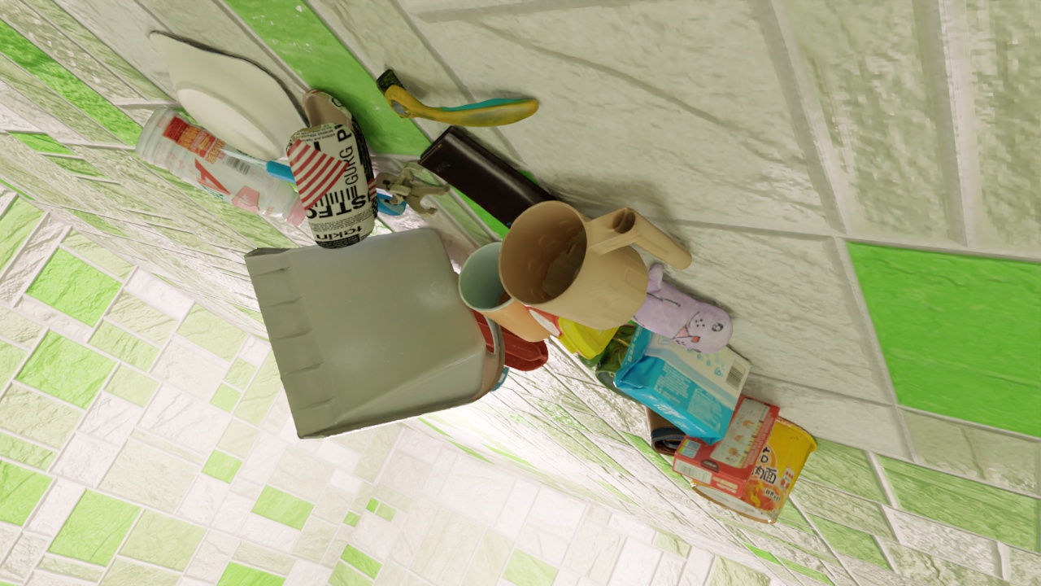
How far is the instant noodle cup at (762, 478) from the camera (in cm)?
92.7
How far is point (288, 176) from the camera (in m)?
0.76
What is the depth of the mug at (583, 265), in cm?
59.6
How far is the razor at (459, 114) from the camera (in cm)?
53.6
